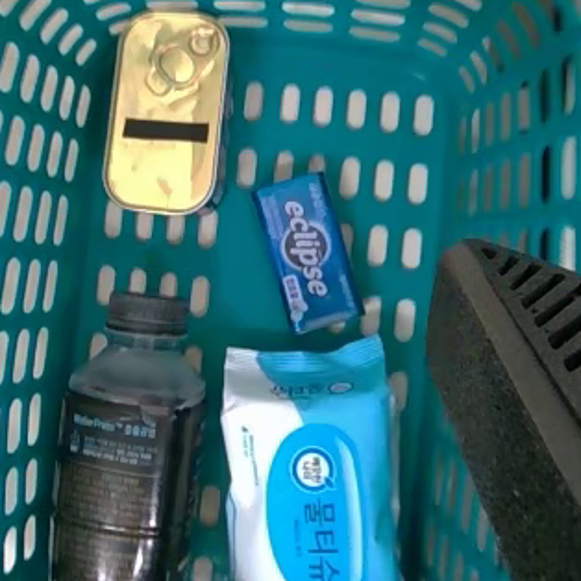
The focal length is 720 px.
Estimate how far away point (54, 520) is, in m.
0.331
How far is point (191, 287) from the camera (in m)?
0.394
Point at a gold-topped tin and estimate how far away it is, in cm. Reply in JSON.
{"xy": [169, 115], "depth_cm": 35.3}
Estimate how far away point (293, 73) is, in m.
0.397
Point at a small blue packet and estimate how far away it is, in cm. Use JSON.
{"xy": [309, 248], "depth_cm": 36.3}
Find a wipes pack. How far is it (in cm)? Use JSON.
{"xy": [317, 507], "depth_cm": 32.1}
